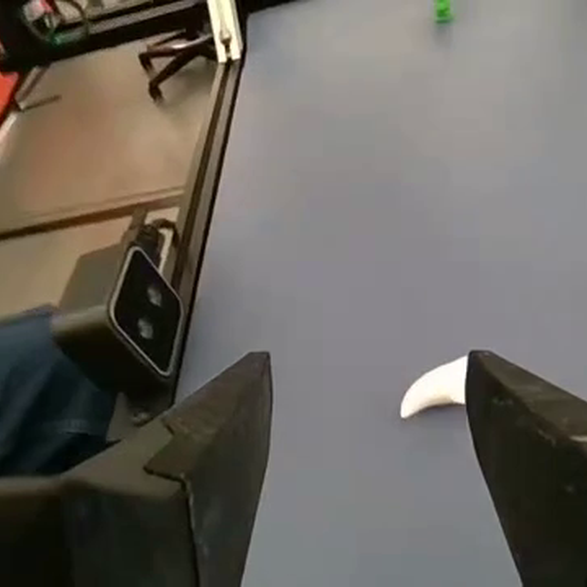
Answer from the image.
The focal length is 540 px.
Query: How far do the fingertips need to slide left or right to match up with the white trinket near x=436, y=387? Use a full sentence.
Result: The left/right displacement of the white trinket near x=436, y=387 relative to the tool tip is 3.0 cm right.
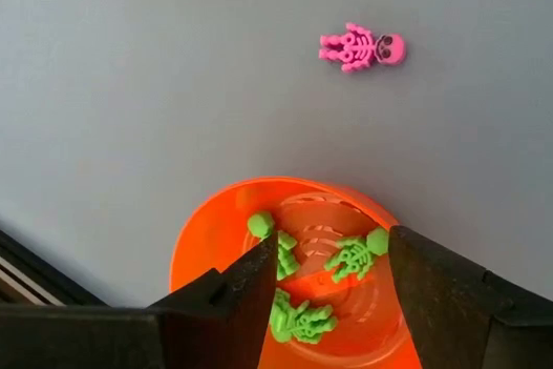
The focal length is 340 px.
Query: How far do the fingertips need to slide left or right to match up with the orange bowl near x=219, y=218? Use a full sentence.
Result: The left/right displacement of the orange bowl near x=219, y=218 relative to the tool tip is 4.7 cm left.
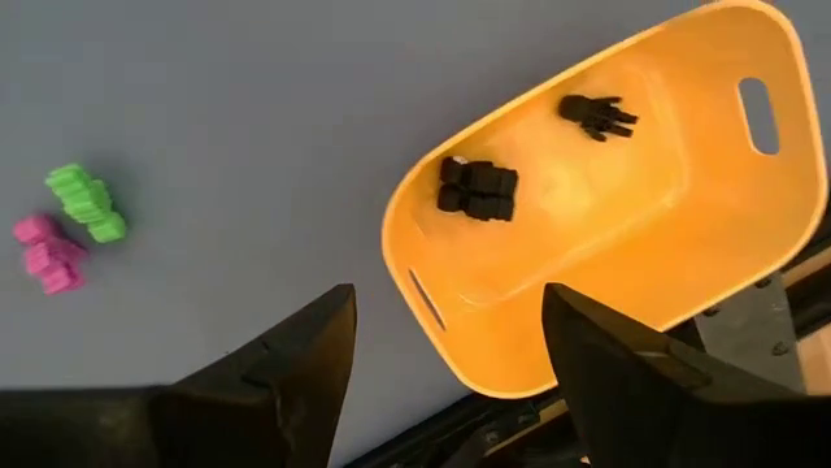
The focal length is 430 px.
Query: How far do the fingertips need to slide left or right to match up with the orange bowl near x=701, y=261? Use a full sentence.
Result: The left/right displacement of the orange bowl near x=701, y=261 relative to the tool tip is 11.2 cm right.
